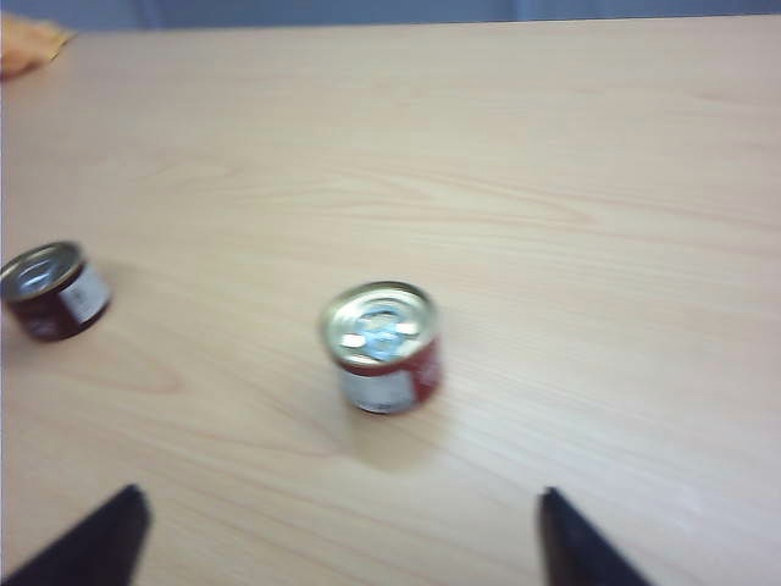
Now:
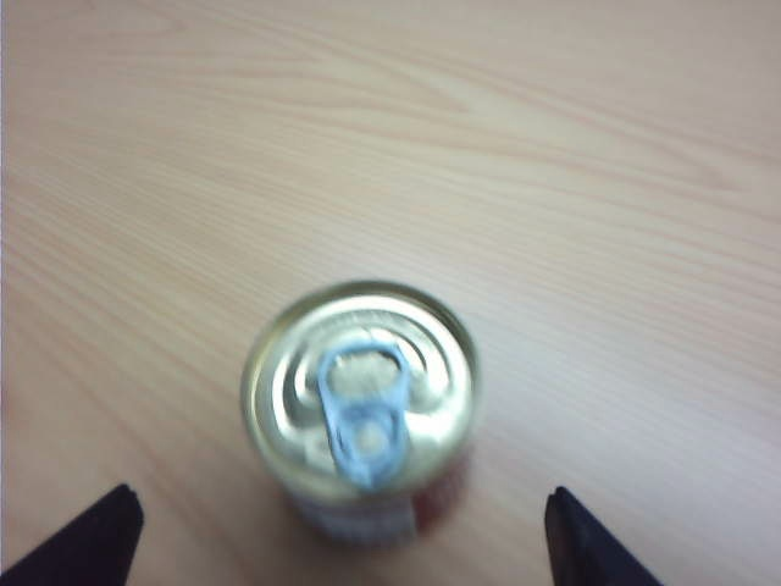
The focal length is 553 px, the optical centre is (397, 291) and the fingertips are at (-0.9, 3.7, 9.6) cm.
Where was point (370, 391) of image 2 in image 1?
[381, 327]
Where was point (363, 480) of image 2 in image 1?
[380, 356]
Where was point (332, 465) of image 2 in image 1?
[365, 353]
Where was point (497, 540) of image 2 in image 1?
[459, 403]
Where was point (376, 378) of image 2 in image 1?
[384, 322]
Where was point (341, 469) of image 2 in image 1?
[369, 354]
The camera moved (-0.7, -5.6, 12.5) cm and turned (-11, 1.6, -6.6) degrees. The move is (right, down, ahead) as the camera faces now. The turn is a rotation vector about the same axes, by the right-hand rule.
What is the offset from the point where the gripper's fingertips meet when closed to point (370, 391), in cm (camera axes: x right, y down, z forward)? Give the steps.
Match in image 1: (381, 327)
Lens distortion: small
Without the rotation = (381, 327) rotated by (11, -1.6, 6.6) degrees = (367, 218)
Parallax in y = 218 - 391 = -173 px
Pixels from centre = 218 - 291 = -73 px
Depth = (focal length * move down - pixels from centre * move ahead) / parallax = (553 * (-5.6) - (-73) * 12.5) / (-173) = (-3096.8 - (-912.5)) / (-173) = -2184.3 / (-173) = 12.6 cm
Right of the camera = (x - centre x) * depth / focal length = (370 - 397) * 12.6 / 553 = -0.6 cm
Down from the camera = (y - centre y) * depth / focal length = (391 - 291) * 12.6 / 553 = 2.3 cm
From the fingertips = (right, down, depth) - fingertips = (-0.6, 2.3, 12.6) - (-0.9, 3.7, 9.6) = (0.3, -1.4, 3.0) cm
Between the fingers? no
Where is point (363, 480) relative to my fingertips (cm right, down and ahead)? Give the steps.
Match in image 1: (380, 356)
Lens distortion: small
Without the rotation = (380, 356) rotated by (11, -1.6, 6.6) degrees = (363, 246)
Parallax in y = 246 - 480 = -234 px
Pixels from centre = 246 - 291 = -45 px
Depth = (focal length * move down - pixels from centre * move ahead) / parallax = (553 * (-5.6) - (-45) * 12.5) / (-234) = (-3096.8 - (-562.5)) / (-234) = -2534.3 / (-234) = 10.8 cm
Right of the camera = (x - centre x) * depth / focal length = (363 - 397) * 10.8 / 553 = -0.7 cm
Down from the camera = (y - centre y) * depth / focal length = (480 - 291) * 10.8 / 553 = 3.7 cm
From the fingertips = (right, down, depth) - fingertips = (-0.7, 3.7, 10.8) - (-0.9, 3.7, 9.6) = (0.2, 0.0, 1.2) cm
Between the fingers? maybe
